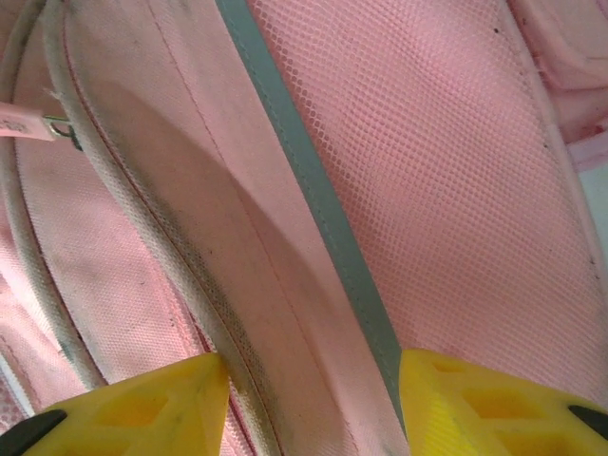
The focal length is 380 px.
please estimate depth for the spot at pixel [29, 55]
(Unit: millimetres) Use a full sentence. The distance from the camera to the spot at pixel [29, 55] is 111 millimetres.
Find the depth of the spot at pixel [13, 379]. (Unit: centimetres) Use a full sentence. From where the picture was taken, the spot at pixel [13, 379] is about 13.9 centimetres away.
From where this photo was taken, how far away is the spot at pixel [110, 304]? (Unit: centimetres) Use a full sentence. The camera sees the spot at pixel [110, 304] at a depth of 11.2 centimetres.
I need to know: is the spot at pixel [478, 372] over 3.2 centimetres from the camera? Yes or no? yes
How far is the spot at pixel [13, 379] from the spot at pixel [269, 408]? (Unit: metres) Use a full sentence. The direct distance between the spot at pixel [13, 379] and the spot at pixel [269, 408] works out to 0.108 metres.
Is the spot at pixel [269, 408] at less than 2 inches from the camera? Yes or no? no
